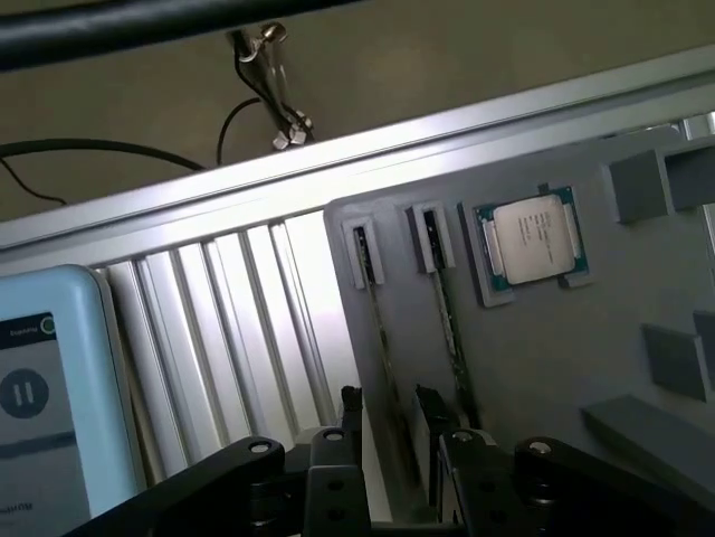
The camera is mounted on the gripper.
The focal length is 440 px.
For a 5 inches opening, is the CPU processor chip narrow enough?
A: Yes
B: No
A

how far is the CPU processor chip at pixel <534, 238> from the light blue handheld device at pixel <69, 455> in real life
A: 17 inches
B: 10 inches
B

